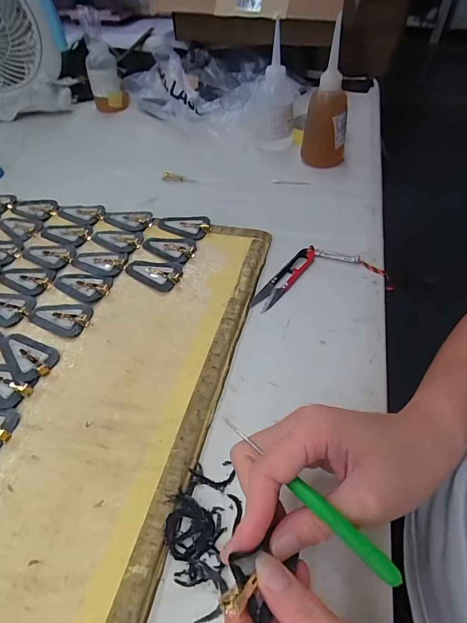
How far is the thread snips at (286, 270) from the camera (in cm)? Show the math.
Endpoints: (251, 308), (312, 246)
True size ≈ 9.6 cm
Apparent size = √((312 - 251)² + (308 - 246)²) = 87 px
Focal length ≈ 360 px
Distance = focal length · true size / apparent size = 360 · 9.6 / 87 = 39.7 cm
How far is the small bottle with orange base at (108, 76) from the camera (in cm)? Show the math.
Endpoints: (92, 39), (116, 112)
True size ≈ 15.1 cm
Apparent size = √((116 - 92)² + (112 - 39)²) = 77 px
Distance = focal length · true size / apparent size = 360 · 15.1 / 77 = 70.6 cm
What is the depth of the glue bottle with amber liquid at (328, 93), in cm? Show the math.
Endpoints: (340, 11), (324, 168)
True size ≈ 23.0 cm
Apparent size = √((340 - 324)² + (168 - 11)²) = 158 px
Distance = focal length · true size / apparent size = 360 · 23.0 / 158 = 52.4 cm
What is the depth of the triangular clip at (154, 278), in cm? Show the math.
Endpoints: (125, 271), (182, 275)
True size ≈ 6.5 cm
Apparent size = √((182 - 125)² + (275 - 271)²) = 57 px
Distance = focal length · true size / apparent size = 360 · 6.5 / 57 = 41.1 cm
